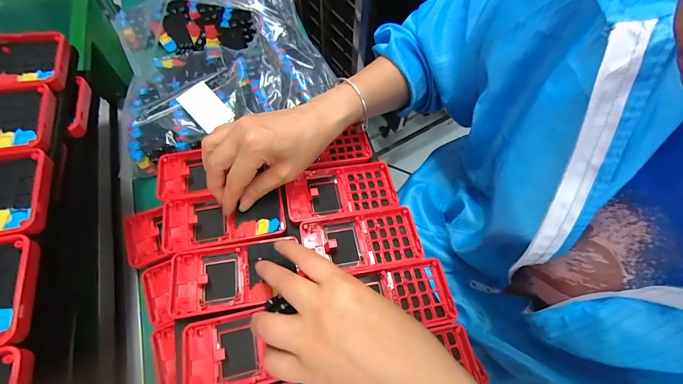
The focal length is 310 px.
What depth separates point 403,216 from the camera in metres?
0.348

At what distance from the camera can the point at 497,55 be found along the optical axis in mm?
261

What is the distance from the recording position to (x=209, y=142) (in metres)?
0.305

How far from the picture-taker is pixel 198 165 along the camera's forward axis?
373 mm

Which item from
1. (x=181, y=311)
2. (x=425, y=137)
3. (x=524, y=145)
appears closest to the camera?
(x=524, y=145)

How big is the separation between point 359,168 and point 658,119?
0.254m

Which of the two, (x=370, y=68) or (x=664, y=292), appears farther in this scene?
(x=370, y=68)

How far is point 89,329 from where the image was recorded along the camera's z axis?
37.2 centimetres

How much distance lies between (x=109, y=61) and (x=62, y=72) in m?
0.202

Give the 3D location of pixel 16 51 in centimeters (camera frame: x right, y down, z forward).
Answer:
(-26.7, -11.6, 25.4)

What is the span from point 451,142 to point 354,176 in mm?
226

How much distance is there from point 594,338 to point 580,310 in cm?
2.1

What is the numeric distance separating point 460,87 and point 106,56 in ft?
1.501

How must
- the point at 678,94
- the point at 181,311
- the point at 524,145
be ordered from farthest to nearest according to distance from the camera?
the point at 181,311 → the point at 524,145 → the point at 678,94

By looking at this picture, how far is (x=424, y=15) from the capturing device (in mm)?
363

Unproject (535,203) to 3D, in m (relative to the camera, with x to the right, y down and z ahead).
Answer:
(0.147, 0.009, 0.235)

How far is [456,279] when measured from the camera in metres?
0.384

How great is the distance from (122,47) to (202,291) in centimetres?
39.4

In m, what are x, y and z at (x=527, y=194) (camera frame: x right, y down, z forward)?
(0.146, 0.002, 0.244)

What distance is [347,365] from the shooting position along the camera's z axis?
0.191 meters

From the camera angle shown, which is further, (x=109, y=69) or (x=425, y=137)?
(x=425, y=137)

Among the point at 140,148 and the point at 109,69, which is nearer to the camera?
the point at 140,148

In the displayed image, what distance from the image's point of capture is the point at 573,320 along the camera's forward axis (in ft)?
0.681
